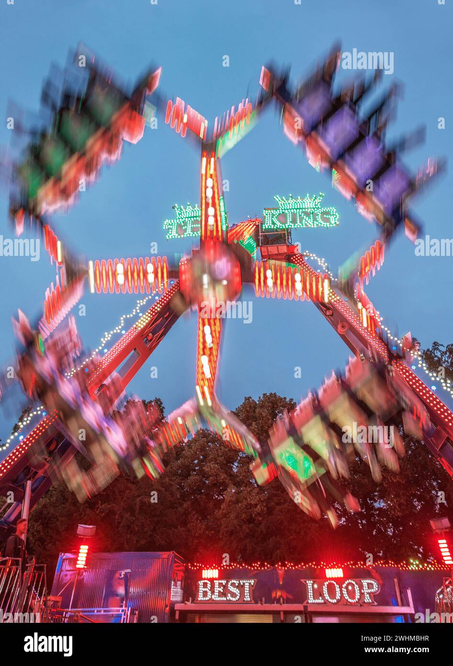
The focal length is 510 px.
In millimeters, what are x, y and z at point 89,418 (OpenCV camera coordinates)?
(-3742, 2326, 13906)

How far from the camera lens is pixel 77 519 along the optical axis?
2483cm

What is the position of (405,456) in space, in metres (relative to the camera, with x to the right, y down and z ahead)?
(8.28, 5.73, 23.53)

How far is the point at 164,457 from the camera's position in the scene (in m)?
30.0

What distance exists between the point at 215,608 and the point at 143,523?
9.06 m

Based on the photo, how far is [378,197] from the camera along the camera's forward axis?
14.0 m

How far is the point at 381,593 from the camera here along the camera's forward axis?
16281 millimetres

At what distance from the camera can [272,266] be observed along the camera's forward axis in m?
15.2

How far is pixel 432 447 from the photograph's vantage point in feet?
40.6

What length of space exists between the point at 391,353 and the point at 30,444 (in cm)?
1004

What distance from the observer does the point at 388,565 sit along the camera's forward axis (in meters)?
16.9

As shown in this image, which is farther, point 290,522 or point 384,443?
point 290,522

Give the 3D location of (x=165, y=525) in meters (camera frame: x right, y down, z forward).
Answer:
(-3.14, 9.90, 26.16)

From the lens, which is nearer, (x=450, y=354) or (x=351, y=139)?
(x=351, y=139)

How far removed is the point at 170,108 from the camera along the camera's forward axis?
13.6 metres

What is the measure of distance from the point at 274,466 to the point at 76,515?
1379 centimetres

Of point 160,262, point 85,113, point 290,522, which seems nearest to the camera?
point 85,113

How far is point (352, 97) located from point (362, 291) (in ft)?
19.4

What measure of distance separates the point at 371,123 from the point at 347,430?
8.02m

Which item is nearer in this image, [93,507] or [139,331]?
[139,331]

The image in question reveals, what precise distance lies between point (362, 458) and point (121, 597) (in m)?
12.6

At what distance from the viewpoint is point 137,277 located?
586 inches

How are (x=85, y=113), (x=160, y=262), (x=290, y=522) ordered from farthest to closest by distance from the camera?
(x=290, y=522) > (x=160, y=262) > (x=85, y=113)
